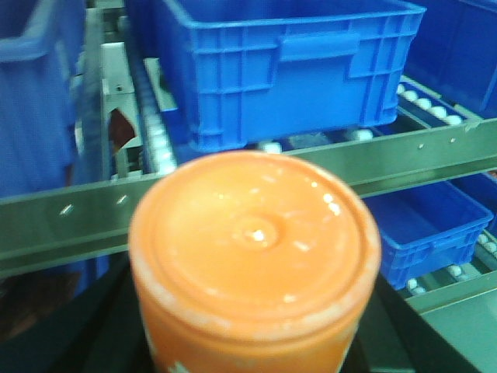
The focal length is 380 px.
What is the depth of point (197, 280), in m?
0.074
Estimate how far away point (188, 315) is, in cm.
6.9
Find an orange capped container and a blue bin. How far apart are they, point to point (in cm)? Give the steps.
Orange capped container: pixel (256, 248), depth ≈ 8.0 cm
Blue bin: pixel (287, 70), depth ≈ 50.6 cm
Gap in the image plane ≈ 16.0 cm
Depth gap = 50.6 - 8.0 = 42.6 cm
Total distance = √(gap in the image plane² + depth gap²) = √(16.0² + 42.6²) = 45.5 cm
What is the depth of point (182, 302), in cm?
7.0
